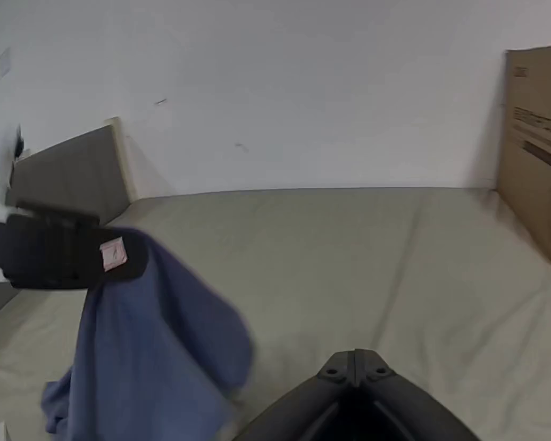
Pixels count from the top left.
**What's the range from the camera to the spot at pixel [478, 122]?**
0.816 m.

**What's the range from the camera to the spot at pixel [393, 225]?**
0.742 m.

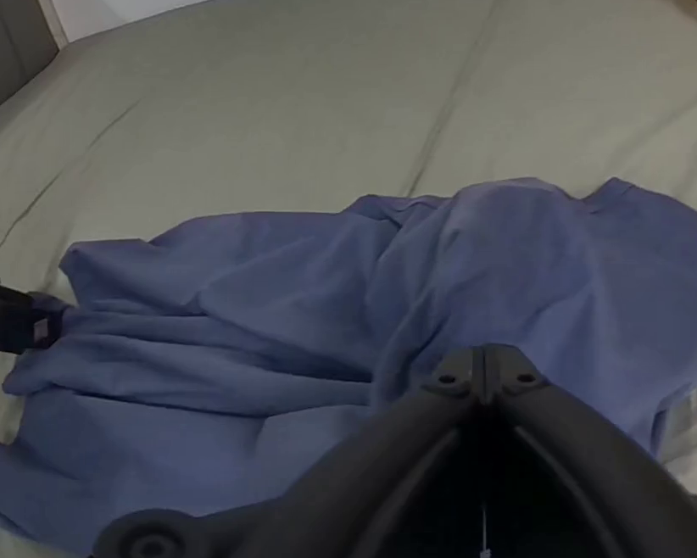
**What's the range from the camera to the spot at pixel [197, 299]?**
0.325 m.

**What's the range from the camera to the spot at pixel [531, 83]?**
0.451 m.

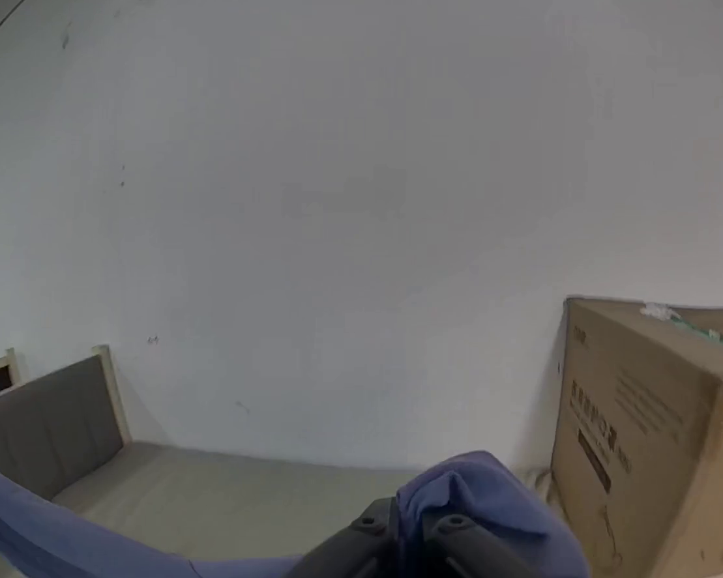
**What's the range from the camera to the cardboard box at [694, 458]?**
0.271 m.

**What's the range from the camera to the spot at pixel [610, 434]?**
0.519 m.

